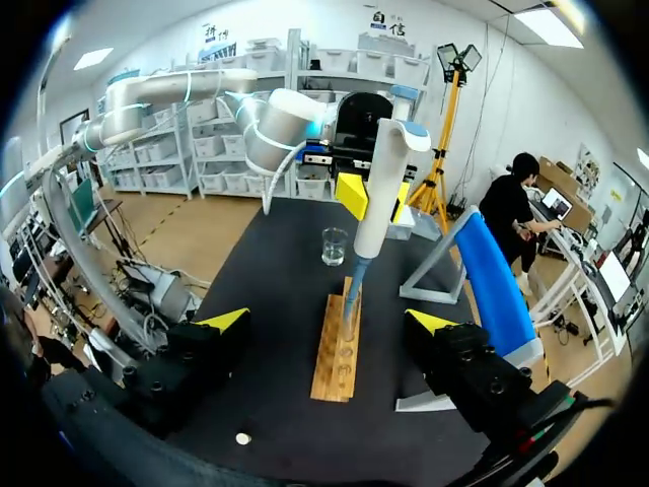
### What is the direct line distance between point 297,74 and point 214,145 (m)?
1.13 meters

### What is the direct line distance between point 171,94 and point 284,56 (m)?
1.75 meters

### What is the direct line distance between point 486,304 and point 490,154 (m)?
2.75 meters

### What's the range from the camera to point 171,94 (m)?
0.37 meters

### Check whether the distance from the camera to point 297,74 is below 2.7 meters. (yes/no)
yes

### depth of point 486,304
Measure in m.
0.22 meters

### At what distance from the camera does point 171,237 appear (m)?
1.72 meters

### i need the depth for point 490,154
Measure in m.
1.97 meters

